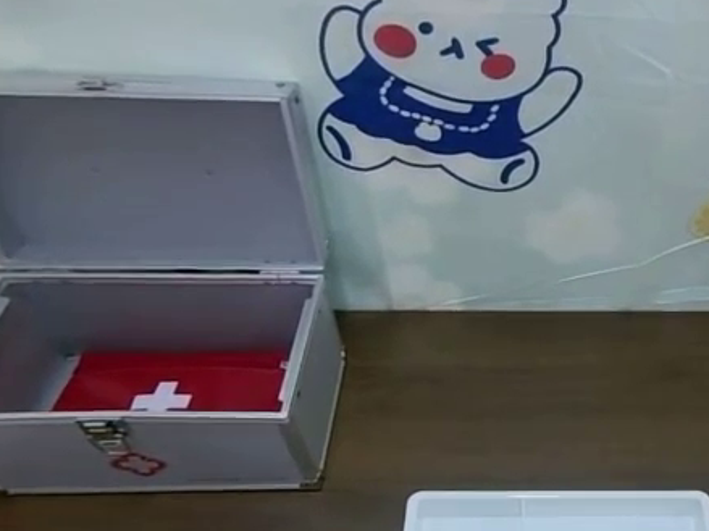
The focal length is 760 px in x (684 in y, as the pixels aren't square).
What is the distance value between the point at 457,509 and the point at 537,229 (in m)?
0.278

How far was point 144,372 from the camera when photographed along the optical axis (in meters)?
0.749

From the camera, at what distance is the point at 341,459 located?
2.178 ft

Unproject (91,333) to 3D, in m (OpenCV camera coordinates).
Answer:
(-0.227, 0.072, 0.785)

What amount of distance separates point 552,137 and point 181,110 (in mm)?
278

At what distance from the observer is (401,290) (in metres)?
0.768

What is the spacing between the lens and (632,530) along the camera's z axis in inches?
20.95

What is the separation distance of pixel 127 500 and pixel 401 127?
39.8 cm

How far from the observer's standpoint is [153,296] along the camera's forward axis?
0.752 meters

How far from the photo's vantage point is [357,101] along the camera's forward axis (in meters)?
0.619

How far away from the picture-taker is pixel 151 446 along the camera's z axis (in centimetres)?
61.8

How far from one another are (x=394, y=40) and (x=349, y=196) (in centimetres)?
17.0

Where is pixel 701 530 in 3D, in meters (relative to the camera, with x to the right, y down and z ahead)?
(0.257, 0.225, 0.521)

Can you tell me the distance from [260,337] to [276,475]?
0.183 m

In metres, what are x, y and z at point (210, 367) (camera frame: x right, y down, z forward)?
(-0.125, 0.104, 0.751)

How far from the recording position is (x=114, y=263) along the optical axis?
2.390 feet

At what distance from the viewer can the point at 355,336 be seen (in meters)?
0.806
